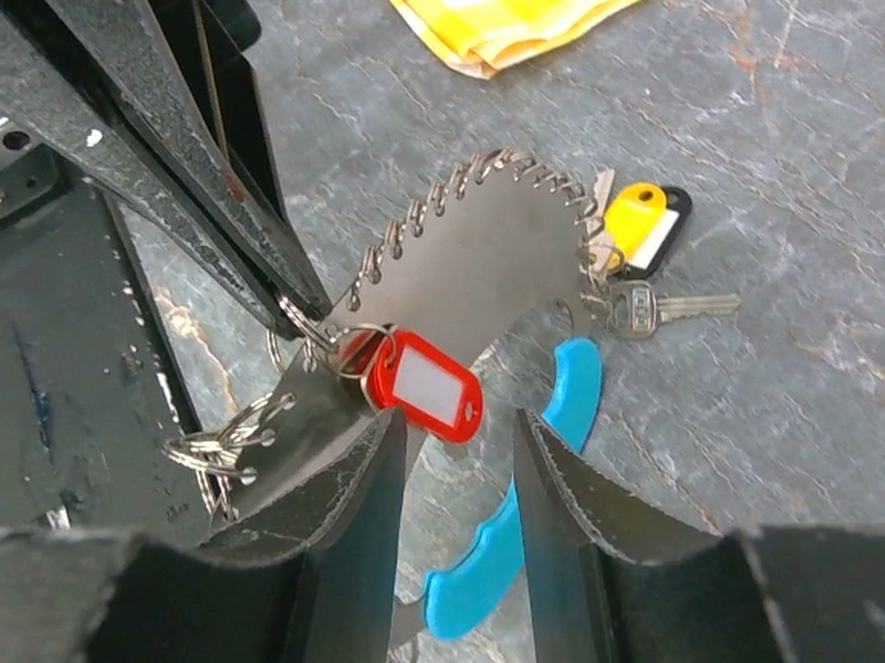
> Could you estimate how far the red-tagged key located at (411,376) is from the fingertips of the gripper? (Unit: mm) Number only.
18
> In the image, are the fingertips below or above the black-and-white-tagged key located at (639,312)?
below
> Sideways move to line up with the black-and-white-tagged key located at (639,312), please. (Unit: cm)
right: 7.2
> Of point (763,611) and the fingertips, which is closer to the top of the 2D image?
the fingertips
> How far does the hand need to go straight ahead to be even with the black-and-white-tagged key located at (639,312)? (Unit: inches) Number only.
3.4
